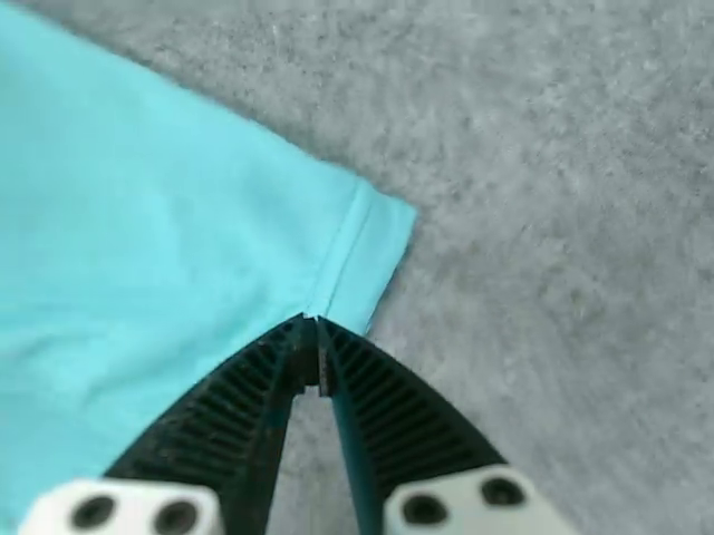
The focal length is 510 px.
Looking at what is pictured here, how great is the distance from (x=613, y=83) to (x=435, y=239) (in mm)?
82

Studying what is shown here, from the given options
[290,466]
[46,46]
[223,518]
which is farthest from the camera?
[290,466]

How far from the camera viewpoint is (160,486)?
0.077 m

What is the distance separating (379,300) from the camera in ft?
0.654

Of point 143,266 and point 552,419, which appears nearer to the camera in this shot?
point 143,266

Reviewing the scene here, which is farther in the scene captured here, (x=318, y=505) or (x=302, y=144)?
(x=318, y=505)

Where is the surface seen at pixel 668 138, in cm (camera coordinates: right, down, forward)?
(11.6, -4.5, 18.6)

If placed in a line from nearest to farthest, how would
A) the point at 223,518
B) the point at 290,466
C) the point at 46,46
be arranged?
the point at 223,518, the point at 46,46, the point at 290,466

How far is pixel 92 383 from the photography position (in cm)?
19.1

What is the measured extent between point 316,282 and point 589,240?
0.107m

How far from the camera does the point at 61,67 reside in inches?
6.47

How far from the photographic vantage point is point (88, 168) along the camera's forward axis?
0.172 metres

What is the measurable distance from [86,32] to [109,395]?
0.420 ft

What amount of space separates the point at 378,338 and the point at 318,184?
70 millimetres

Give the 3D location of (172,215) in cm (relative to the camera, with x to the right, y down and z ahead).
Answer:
(-6.2, -1.6, 17.6)

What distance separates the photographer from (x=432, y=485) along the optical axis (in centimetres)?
7.7

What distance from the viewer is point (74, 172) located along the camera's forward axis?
0.172m

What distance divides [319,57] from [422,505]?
5.60 inches

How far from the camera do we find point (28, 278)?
0.182 metres

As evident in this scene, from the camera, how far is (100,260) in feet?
0.593

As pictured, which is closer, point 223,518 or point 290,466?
point 223,518

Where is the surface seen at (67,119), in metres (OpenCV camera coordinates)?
(-0.093, -0.046, 0.167)

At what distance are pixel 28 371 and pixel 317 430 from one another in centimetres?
11.4
